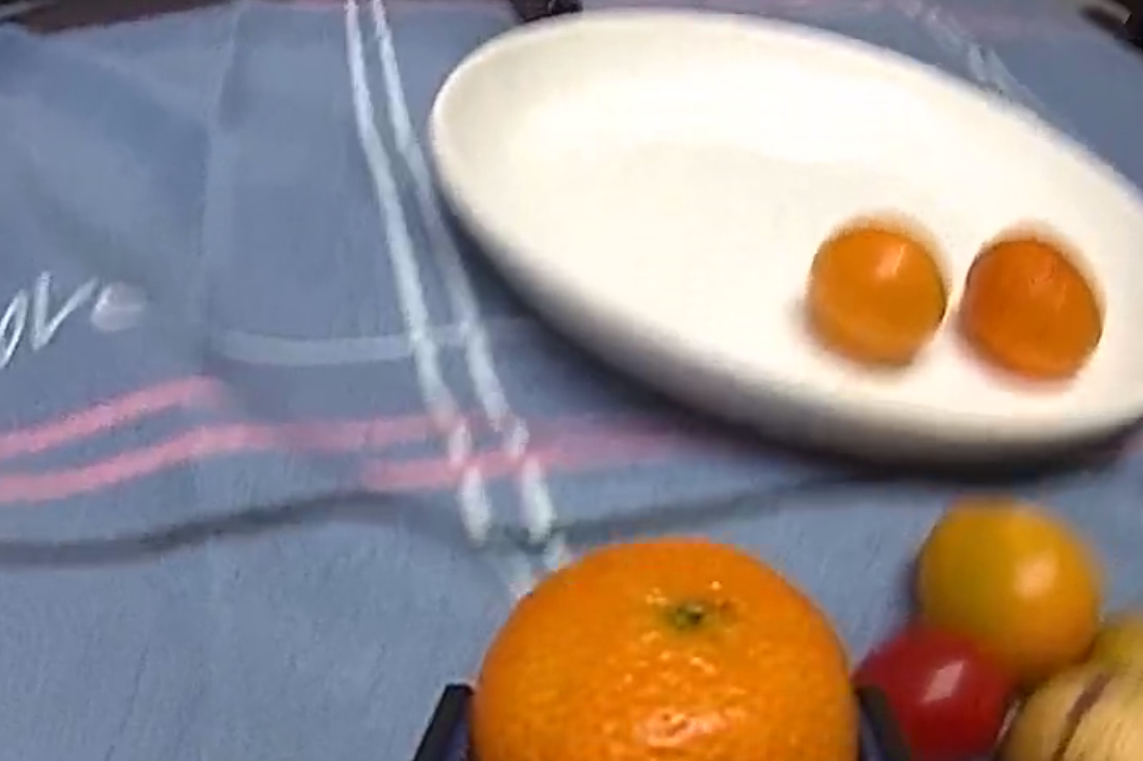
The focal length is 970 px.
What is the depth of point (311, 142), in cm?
30.7
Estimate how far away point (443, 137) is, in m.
0.255
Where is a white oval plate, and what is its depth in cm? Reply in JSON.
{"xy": [655, 174], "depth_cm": 32.4}
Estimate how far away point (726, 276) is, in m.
0.286
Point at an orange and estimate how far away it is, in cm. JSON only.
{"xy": [662, 700], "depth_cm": 9.6}
